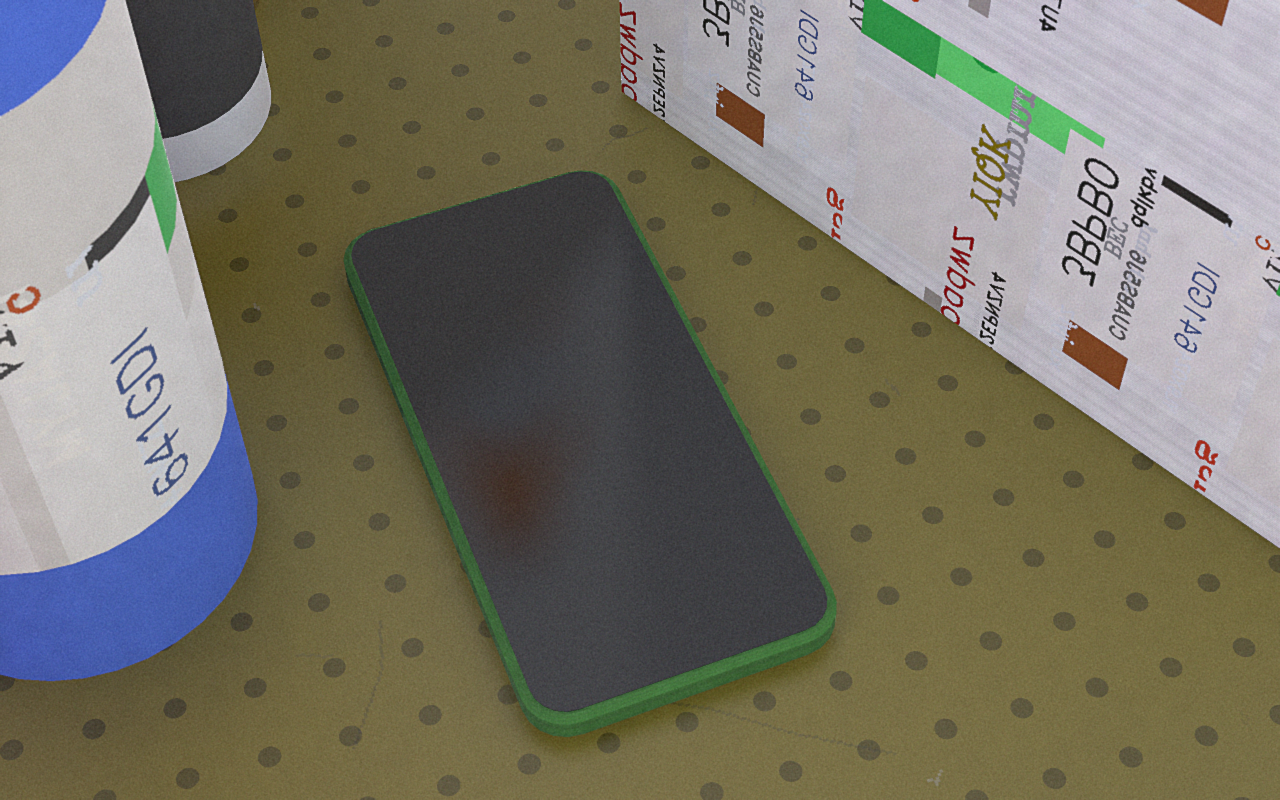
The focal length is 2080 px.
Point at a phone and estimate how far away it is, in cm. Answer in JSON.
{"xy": [585, 454], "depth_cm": 44.9}
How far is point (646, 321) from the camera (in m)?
0.471
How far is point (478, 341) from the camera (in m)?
0.468
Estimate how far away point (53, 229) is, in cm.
33.4
